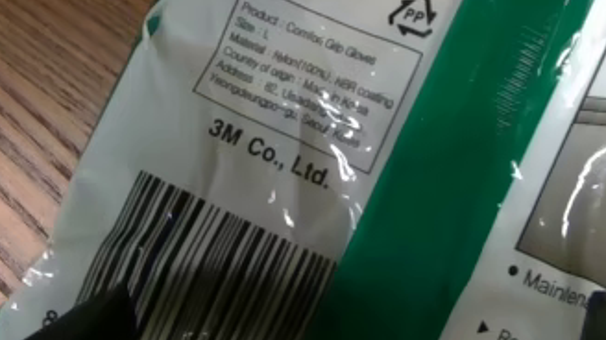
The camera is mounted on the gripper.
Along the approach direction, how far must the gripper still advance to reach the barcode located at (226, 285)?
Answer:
9 mm.
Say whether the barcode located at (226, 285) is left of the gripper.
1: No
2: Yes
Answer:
2: Yes
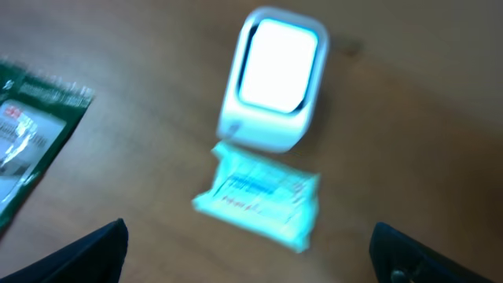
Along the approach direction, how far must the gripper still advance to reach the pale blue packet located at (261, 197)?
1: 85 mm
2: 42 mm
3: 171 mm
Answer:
3: 171 mm
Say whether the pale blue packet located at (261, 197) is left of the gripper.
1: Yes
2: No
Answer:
2: No
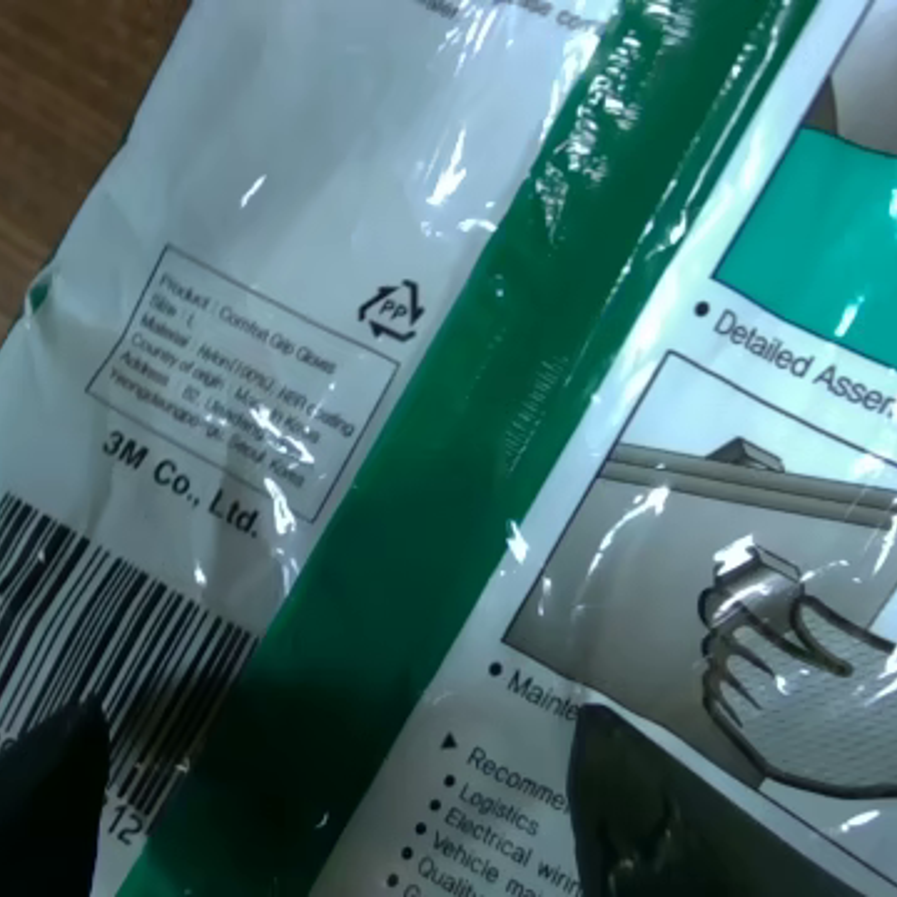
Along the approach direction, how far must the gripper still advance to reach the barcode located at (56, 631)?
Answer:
11 mm.
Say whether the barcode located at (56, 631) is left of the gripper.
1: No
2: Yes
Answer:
2: Yes
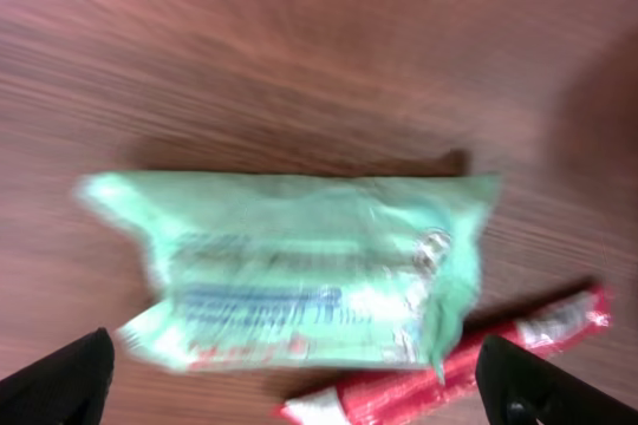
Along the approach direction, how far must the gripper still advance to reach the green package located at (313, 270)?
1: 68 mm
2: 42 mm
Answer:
2: 42 mm
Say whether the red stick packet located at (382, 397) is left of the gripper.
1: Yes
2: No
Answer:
2: No
